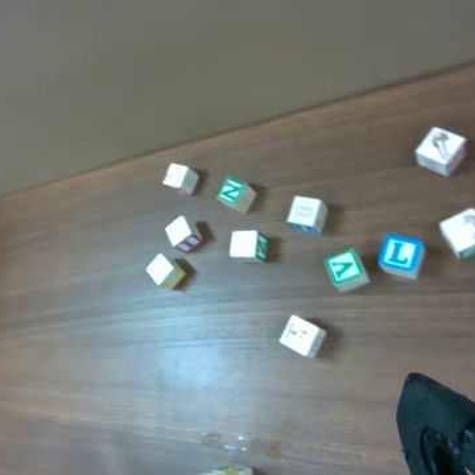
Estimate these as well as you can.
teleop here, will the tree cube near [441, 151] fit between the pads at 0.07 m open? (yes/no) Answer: yes
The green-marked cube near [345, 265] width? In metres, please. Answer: 0.032 m
